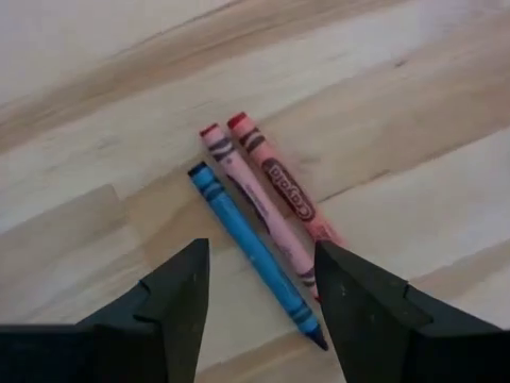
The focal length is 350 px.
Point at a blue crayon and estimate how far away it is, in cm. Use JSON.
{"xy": [202, 176], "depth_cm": 13.2}
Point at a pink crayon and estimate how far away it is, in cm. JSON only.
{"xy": [216, 139], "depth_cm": 13.0}
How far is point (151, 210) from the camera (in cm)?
13.6
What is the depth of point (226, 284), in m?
0.141
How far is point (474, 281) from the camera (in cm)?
14.4
